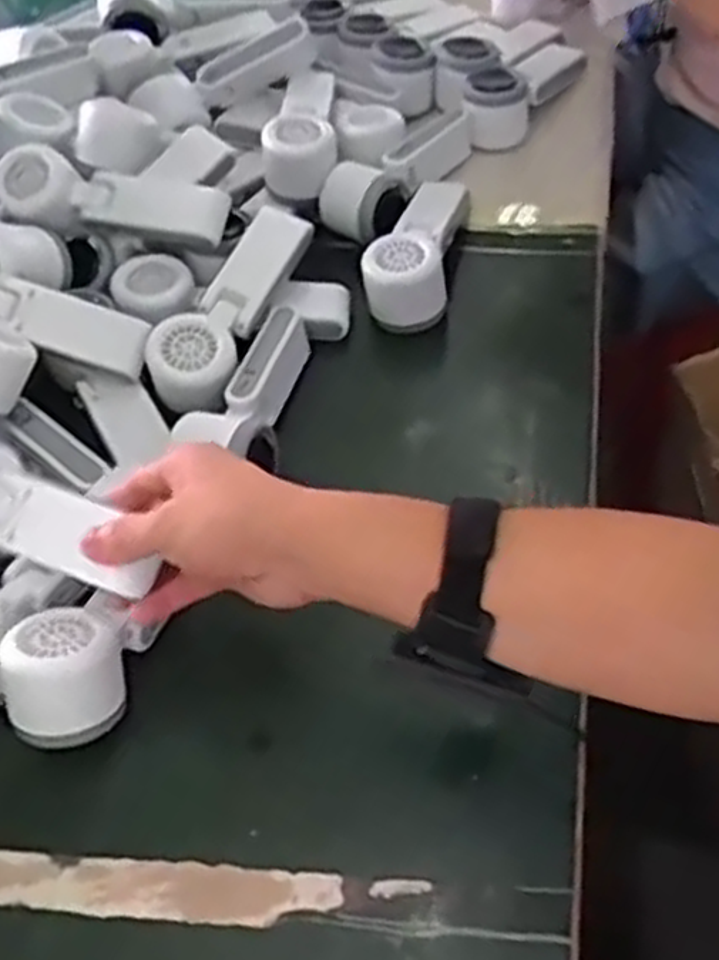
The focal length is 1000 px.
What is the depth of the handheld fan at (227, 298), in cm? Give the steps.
Opposite edges: (276, 208), (167, 407)
Physical span ≈ 16.1 cm
Span in the image = √((276 - 167)² + (407 - 208)²) = 227 px
Distance from the camera = focal length · physical span / span in the image = 1000 · 16.1 / 227 = 70.9 cm
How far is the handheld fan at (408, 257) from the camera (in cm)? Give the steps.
Opposite edges: (426, 182), (392, 332)
Physical span ≈ 11.9 cm
Span in the image = √((426 - 392)² + (332 - 182)²) = 154 px
Distance from the camera = focal length · physical span / span in the image = 1000 · 11.9 / 154 = 77.3 cm
